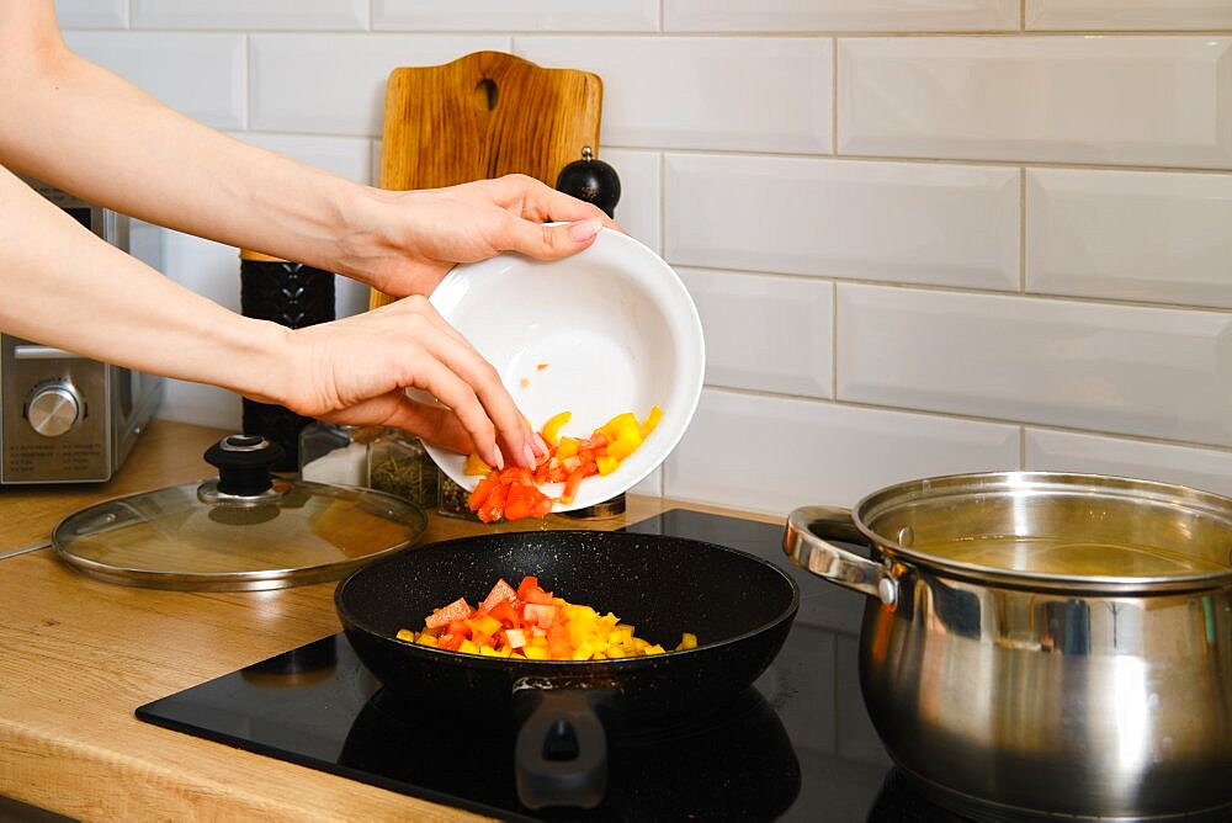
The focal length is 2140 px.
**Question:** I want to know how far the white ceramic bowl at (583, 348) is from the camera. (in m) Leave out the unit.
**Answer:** 1.31

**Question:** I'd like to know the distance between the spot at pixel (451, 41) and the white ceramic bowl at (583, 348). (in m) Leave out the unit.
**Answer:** 0.35

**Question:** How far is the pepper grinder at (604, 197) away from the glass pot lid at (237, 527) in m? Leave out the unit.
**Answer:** 0.32

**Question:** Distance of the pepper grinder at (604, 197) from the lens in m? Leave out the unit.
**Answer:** 1.42

